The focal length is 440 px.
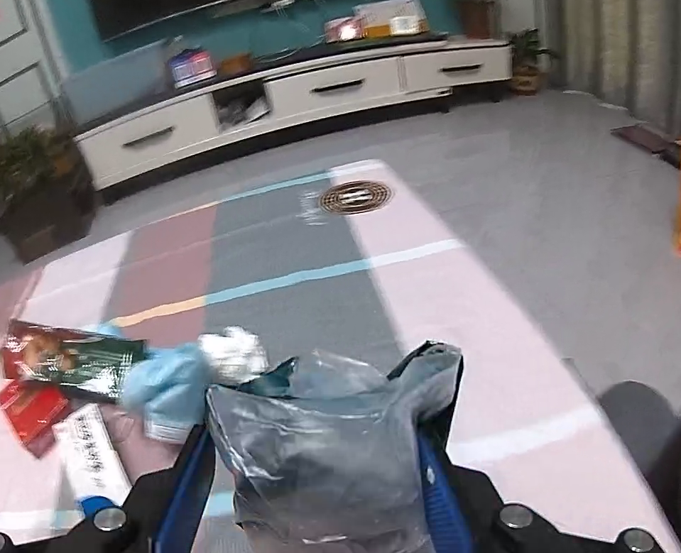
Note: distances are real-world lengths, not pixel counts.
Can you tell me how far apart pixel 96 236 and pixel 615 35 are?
2.704 metres

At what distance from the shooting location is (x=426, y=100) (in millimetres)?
1969

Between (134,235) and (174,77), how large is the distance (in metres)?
1.434

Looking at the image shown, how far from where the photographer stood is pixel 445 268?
0.381 meters

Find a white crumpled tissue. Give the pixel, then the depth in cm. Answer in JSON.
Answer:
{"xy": [234, 351], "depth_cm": 29.7}

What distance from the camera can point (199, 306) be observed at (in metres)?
0.392

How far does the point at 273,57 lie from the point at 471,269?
1.781 meters

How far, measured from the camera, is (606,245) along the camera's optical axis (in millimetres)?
1038

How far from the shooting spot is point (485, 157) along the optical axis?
1.528 m

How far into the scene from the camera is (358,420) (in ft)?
0.304

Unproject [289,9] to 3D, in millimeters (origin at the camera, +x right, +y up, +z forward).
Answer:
(-220, 1270, 1784)

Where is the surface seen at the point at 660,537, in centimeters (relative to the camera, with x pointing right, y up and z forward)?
(18.5, -13.9, 16.4)

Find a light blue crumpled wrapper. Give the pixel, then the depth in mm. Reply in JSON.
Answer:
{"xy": [170, 382], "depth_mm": 254}

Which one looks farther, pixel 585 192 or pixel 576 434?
pixel 585 192

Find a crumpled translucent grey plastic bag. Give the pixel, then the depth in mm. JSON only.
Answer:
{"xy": [323, 466], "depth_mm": 86}

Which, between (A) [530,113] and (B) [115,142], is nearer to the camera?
(B) [115,142]

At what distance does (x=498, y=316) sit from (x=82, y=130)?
1887 millimetres

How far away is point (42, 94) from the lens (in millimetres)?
1640

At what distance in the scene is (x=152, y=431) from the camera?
249mm

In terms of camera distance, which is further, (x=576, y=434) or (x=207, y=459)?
(x=576, y=434)
